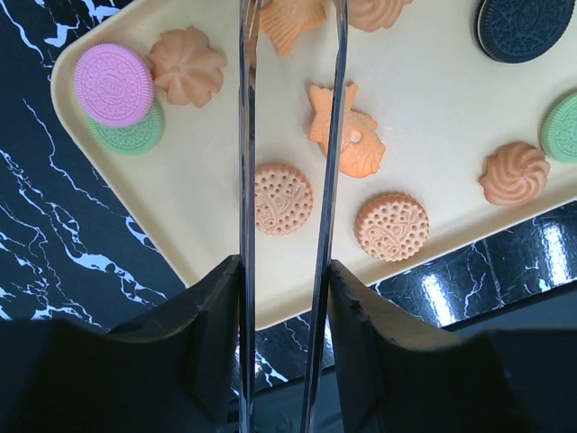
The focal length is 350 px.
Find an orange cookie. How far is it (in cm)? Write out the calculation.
Pixel: (391, 229)
Edges: (355, 228), (428, 228)
Apparent size = 428 - 355 = 73 px
Physical size ≈ 4.8 cm
Distance from the camera = focal length · physical size / apparent size = 350 · 4.8 / 73 = 23.0 cm
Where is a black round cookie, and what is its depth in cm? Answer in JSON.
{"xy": [517, 31], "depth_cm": 18.4}
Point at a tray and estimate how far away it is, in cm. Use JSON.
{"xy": [445, 104], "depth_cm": 21.1}
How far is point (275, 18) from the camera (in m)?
0.183
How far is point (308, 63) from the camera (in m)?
0.202
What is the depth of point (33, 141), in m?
0.226
